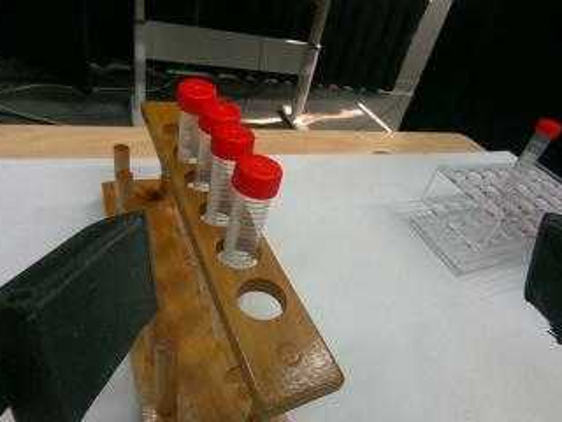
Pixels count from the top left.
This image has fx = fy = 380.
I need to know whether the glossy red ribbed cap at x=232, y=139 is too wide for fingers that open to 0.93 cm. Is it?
Yes.
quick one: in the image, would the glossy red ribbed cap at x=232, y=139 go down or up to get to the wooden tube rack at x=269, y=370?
Down.
